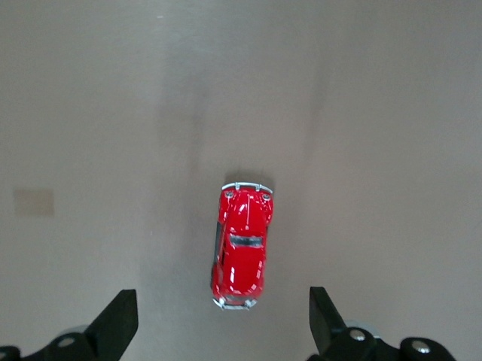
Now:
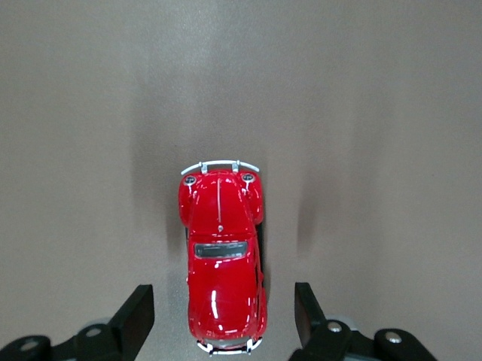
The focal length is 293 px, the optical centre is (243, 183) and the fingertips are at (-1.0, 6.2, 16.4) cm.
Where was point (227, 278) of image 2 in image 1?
[246, 259]
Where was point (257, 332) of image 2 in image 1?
[257, 296]
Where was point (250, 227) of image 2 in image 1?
[264, 228]
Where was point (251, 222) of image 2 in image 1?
[264, 226]
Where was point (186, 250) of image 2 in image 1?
[214, 235]
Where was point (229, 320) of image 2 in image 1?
[242, 286]
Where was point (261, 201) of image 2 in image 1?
[271, 211]
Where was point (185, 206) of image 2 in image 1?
[224, 210]
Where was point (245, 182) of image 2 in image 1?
[264, 199]
